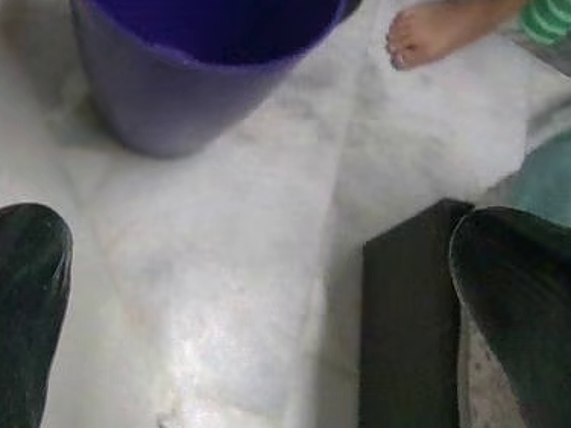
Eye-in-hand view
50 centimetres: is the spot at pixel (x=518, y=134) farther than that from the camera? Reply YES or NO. YES
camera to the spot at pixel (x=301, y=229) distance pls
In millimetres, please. 840
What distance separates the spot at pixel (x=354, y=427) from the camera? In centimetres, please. 77.7
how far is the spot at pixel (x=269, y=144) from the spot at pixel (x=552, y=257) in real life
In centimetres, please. 79.1
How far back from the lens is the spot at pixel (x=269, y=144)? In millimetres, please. 865
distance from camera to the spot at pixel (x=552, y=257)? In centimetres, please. 8.3
